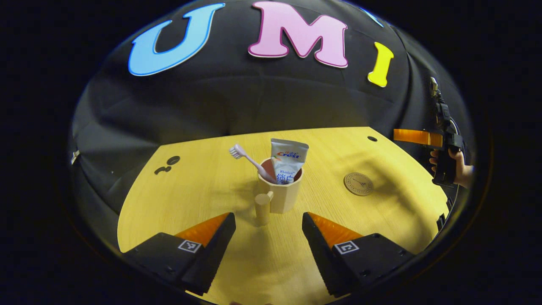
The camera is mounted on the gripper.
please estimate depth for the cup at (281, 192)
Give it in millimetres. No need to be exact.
191 millimetres.

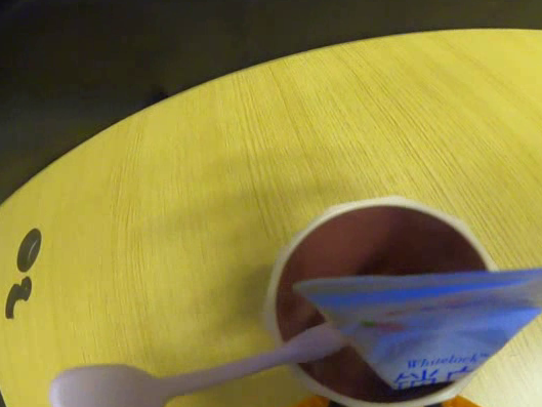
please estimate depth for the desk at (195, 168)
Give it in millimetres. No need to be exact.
285 millimetres.

